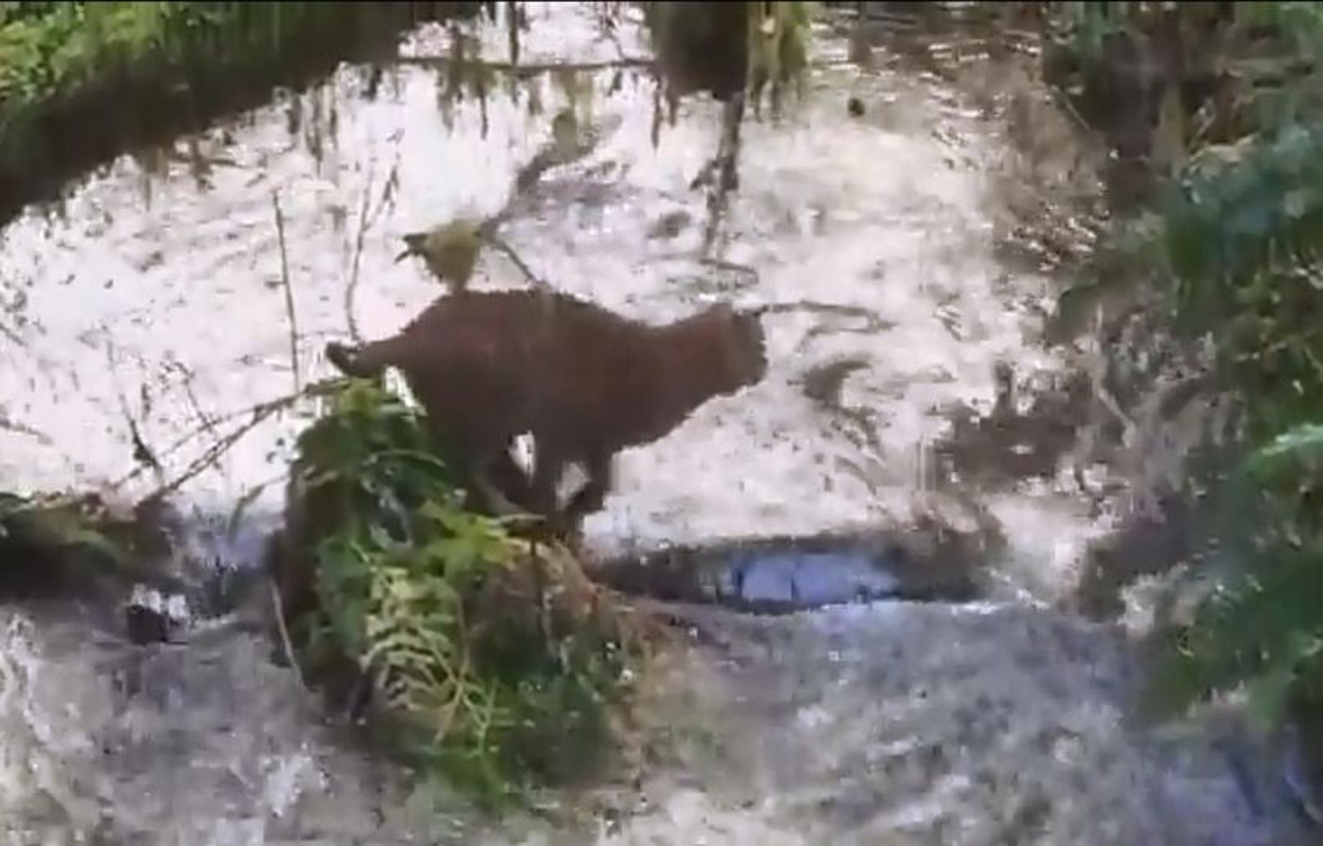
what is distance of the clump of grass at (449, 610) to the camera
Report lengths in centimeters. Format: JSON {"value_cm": 488.6}
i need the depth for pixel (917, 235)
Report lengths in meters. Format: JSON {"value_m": 5.960}
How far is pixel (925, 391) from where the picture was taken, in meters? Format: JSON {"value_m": 5.560}
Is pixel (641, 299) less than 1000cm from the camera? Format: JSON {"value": true}
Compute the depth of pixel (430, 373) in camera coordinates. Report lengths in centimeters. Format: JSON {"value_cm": 528.3}
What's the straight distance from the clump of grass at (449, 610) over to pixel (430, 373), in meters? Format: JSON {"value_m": 0.548}
